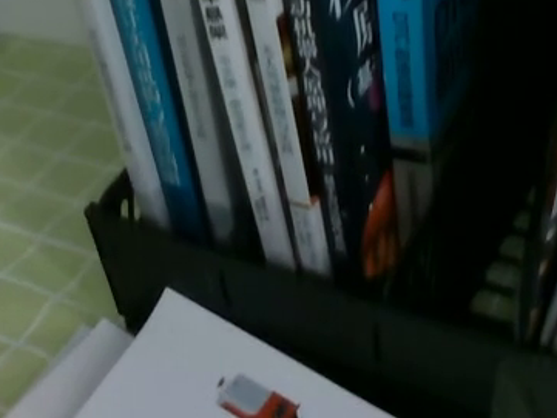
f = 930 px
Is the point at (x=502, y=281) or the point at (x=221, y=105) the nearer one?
The point at (x=221, y=105).
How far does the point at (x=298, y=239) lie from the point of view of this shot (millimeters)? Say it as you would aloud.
Four hundred seventy millimetres.
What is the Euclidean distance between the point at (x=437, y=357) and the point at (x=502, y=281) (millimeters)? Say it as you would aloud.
One hundred forty millimetres.
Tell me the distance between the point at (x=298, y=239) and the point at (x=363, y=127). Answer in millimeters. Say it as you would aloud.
Sixty-nine millimetres.
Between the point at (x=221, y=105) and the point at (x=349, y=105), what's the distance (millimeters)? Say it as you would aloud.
Sixty-five millimetres.
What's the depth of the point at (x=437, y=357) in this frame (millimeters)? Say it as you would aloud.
Four hundred seventeen millimetres.
